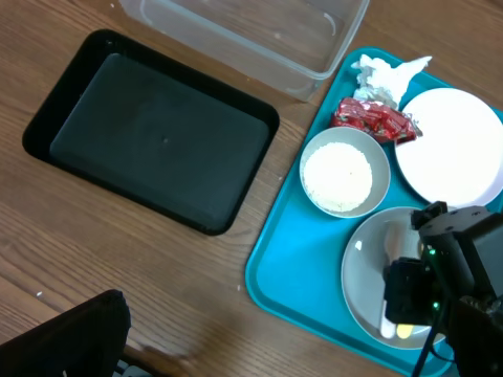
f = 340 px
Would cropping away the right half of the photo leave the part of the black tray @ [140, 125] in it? Yes
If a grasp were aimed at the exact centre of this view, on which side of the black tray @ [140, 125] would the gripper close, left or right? Right
